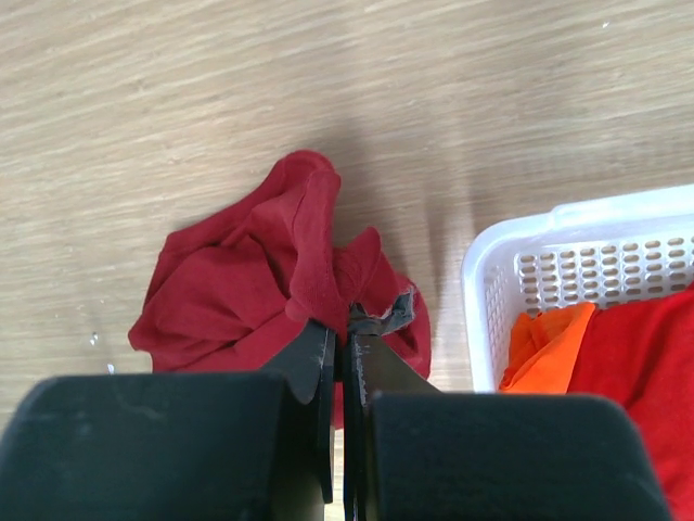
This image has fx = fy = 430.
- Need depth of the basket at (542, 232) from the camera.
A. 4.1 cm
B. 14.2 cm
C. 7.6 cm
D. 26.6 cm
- D. 26.6 cm
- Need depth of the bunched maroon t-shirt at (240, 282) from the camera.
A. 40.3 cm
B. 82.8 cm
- A. 40.3 cm
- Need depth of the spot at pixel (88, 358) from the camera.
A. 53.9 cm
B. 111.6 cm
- A. 53.9 cm
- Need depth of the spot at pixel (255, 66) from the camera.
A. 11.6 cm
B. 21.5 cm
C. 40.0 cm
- C. 40.0 cm
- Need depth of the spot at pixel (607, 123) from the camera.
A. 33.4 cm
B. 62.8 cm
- A. 33.4 cm
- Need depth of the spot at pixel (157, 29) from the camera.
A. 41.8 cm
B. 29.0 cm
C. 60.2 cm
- A. 41.8 cm
